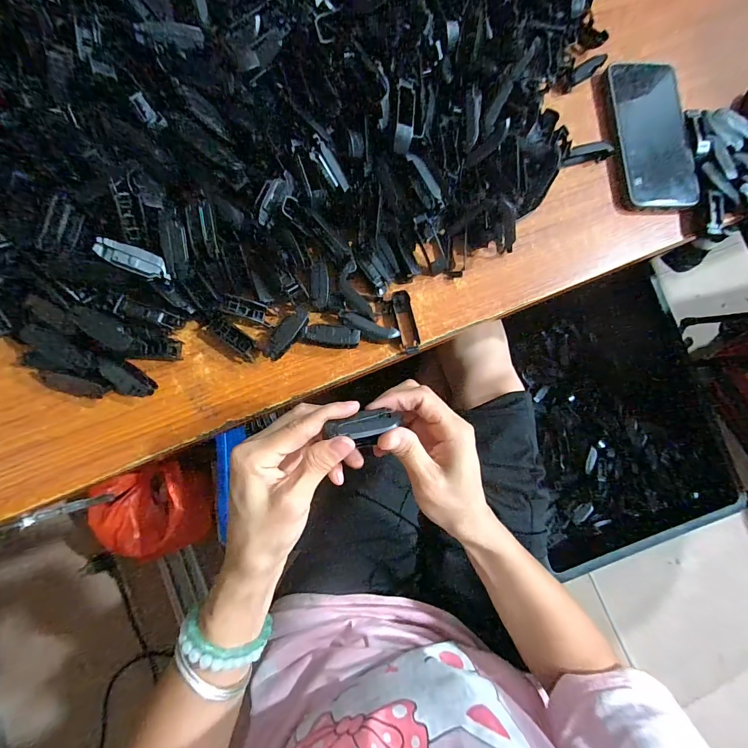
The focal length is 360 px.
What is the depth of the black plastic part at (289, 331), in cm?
30.8
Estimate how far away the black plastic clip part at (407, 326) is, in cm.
32.3
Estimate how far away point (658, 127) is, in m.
0.364
